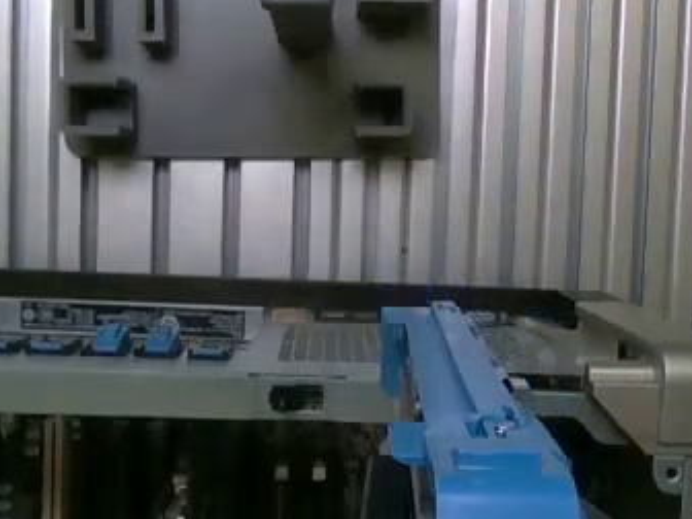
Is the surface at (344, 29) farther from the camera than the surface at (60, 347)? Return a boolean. true
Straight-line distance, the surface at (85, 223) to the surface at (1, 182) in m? 0.049
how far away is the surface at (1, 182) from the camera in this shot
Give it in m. 0.451
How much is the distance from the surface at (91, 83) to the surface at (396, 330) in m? 0.269
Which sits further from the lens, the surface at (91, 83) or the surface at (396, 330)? surface at (91, 83)
